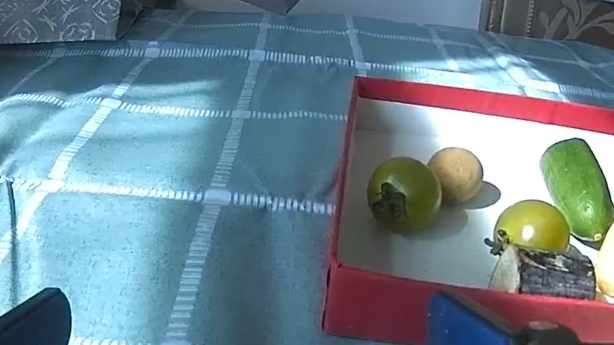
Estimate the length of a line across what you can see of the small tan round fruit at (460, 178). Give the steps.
Real span ≈ 2.8 cm
Edge pixels: (447, 147), (469, 200)
Span in the image = √((469 - 447)² + (200 - 147)²) = 57 px
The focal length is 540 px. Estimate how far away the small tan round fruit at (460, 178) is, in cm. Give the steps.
Depth = focal length · real span / span in the image = 540 · 2.8 / 57 = 26.5 cm
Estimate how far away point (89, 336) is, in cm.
18.6
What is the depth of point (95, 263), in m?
0.221
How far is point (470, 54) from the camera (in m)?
0.500
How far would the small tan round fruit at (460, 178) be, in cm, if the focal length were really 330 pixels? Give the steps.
Depth = focal length · real span / span in the image = 330 · 2.8 / 57 = 16.2 cm
